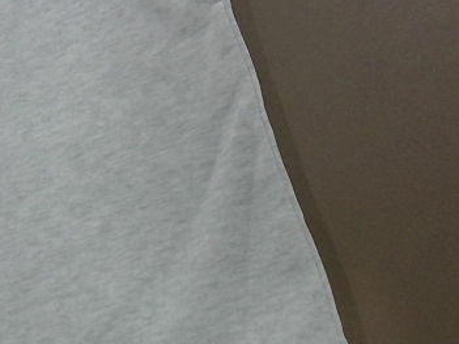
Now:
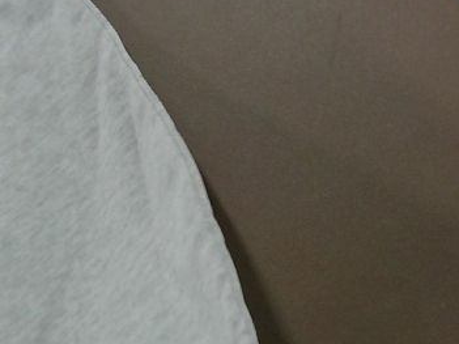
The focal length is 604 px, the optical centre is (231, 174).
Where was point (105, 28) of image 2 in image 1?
[249, 73]
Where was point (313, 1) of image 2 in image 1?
[445, 125]
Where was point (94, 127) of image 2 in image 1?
[210, 159]
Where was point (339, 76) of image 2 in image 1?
[442, 207]
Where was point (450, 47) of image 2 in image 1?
out of view
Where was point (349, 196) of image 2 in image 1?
[411, 321]
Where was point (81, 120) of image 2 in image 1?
[200, 148]
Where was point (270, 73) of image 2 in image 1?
[381, 177]
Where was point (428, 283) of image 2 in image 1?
out of view
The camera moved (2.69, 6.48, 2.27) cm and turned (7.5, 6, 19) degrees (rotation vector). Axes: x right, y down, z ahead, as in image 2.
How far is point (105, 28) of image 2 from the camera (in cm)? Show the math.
In image 1: (249, 73)
Lens distortion: small
With the camera's turn undone = (249, 73) rotated by (-7.5, -6, -19) degrees = (166, 161)
Disparity in y = 161 - 28 = 133 px
Pixels from centre = 161 - 174 = -13 px
Depth = (focal length * move down - pixels from centre * move ahead) / disparity = (604 * 6.48 - (-13) * 2.27) / 133 = (3913.92 - (-29.51)) / 133 = 3943.43 / 133 = 29.6 cm
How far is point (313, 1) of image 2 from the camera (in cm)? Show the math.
In image 1: (445, 125)
Lens distortion: small
With the camera's turn undone = (445, 125) rotated by (-7.5, -6, -19) degrees = (362, 149)
Disparity in y = 149 - 1 = 148 px
Pixels from centre = 149 - 174 = -25 px
Depth = (focal length * move down - pixels from centre * move ahead) / disparity = (604 * 6.48 - (-25) * 2.27) / 148 = (3913.92 - (-56.75)) / 148 = 3970.67 / 148 = 26.8 cm
